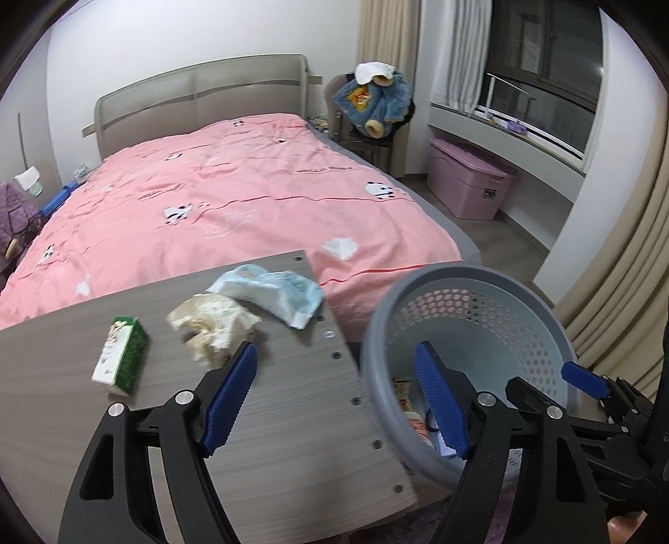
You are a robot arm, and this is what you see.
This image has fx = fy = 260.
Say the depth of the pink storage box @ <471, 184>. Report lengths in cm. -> 148.8 centimeters.
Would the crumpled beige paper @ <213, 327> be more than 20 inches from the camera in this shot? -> No.
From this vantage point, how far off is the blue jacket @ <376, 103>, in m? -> 1.154 meters.
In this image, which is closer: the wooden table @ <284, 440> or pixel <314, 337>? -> The wooden table @ <284, 440>.
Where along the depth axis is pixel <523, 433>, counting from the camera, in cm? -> 5.7 centimeters.
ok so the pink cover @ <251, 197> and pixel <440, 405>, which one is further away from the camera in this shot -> The pink cover @ <251, 197>.
